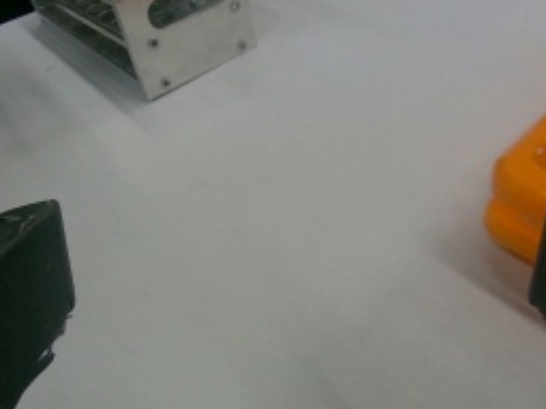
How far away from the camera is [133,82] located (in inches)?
14.36

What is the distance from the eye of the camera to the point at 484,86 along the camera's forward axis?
0.958 ft

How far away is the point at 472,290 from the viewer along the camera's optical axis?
194mm

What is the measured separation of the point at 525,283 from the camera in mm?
193

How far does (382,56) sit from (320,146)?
4.21 inches

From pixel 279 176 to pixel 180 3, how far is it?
0.16m

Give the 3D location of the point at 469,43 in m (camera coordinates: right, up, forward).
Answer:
(0.138, 0.113, 0.330)

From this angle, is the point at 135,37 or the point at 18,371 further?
the point at 135,37

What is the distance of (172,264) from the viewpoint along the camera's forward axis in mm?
229

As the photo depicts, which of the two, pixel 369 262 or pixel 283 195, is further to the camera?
pixel 283 195

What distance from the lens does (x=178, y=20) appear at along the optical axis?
32.4 cm

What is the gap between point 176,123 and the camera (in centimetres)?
31.7

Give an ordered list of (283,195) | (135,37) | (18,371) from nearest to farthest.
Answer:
(18,371), (283,195), (135,37)

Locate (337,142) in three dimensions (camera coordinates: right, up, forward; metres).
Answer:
(0.038, 0.036, 0.276)

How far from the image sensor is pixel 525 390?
163 millimetres

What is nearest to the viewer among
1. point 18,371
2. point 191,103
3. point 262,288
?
point 18,371

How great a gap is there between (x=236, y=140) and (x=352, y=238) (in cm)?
10.8

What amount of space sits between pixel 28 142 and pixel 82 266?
14.0 cm

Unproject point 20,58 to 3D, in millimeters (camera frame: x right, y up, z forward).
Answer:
(-234, 135, 430)

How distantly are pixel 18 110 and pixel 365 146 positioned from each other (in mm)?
273

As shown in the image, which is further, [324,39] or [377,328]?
[324,39]

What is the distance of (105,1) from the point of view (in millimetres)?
300

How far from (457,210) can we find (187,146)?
16.4 centimetres
